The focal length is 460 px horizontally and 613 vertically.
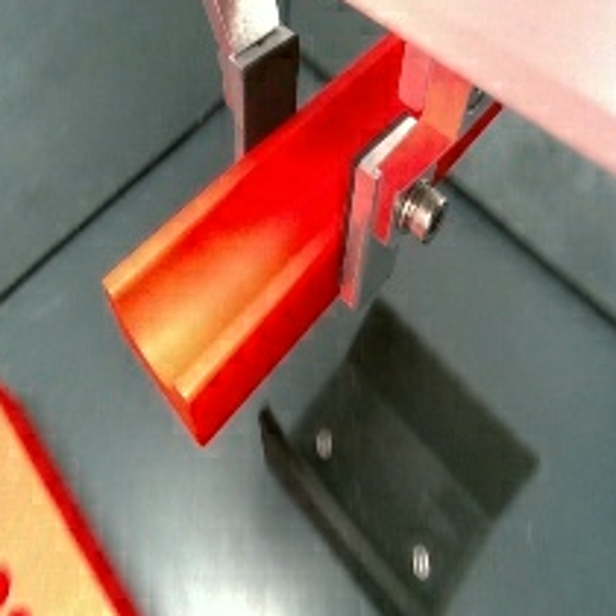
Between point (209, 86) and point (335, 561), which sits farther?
point (209, 86)

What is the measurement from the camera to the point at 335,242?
125 mm

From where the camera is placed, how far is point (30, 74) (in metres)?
0.322

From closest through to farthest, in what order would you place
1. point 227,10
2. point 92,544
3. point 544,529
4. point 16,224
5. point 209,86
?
point 227,10
point 92,544
point 544,529
point 16,224
point 209,86

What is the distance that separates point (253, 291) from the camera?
11.8cm

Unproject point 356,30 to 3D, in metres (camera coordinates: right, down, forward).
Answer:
(0.042, -0.180, 0.402)

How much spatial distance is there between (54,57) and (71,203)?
0.080 m

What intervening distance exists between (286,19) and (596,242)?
298 mm

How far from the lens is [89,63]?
342 mm

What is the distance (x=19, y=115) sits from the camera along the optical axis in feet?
1.053

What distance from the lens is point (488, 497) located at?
278 millimetres

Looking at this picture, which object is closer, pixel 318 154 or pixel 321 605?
pixel 318 154

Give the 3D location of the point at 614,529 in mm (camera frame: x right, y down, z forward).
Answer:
(186, 101, 286)

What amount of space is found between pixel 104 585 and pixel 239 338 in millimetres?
177

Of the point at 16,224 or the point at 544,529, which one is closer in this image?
the point at 544,529

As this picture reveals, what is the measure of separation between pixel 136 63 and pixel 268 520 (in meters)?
0.283

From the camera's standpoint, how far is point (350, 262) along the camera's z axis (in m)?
0.127

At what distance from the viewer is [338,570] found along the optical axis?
0.891 ft

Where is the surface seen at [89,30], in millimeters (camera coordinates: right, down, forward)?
(-166, -158, 340)

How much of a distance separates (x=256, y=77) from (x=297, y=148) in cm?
1.9

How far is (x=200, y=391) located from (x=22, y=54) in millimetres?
317

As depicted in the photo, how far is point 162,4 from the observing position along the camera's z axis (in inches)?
14.49

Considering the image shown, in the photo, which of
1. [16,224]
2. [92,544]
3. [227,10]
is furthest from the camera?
[16,224]
